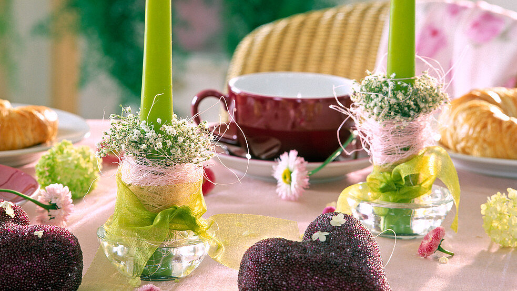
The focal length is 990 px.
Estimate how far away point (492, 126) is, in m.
0.877
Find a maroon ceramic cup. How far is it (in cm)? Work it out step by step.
Location: (284, 112)
Opposite edges: (191, 107), (351, 122)
Apparent size = √((351 − 191)² + (122 − 107)²) = 161 px
True size ≈ 14.2 cm
Depth = focal length × true size / apparent size = 990 × 14.2 / 161 = 87.3 cm
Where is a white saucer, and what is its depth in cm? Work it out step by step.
Location: (267, 168)
Opposite edges: (215, 158), (369, 165)
Apparent size = √((369 − 215)² + (165 − 158)²) = 154 px
True size ≈ 13.4 cm
Depth = focal length × true size / apparent size = 990 × 13.4 / 154 = 86.1 cm
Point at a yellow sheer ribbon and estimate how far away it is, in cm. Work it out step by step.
Location: (170, 220)
Opposite edges: (98, 249), (294, 221)
Apparent size = √((294 − 98)² + (249 − 221)²) = 198 px
True size ≈ 13.2 cm
Depth = focal length × true size / apparent size = 990 × 13.2 / 198 = 66.0 cm
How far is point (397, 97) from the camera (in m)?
0.712
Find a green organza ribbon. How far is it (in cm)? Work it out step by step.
Location: (406, 180)
Opposite edges: (339, 197), (455, 170)
Apparent size = √((455 − 339)² + (197 − 170)²) = 119 px
True size ≈ 8.7 cm
Depth = focal length × true size / apparent size = 990 × 8.7 / 119 = 72.4 cm
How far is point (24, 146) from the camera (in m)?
0.900
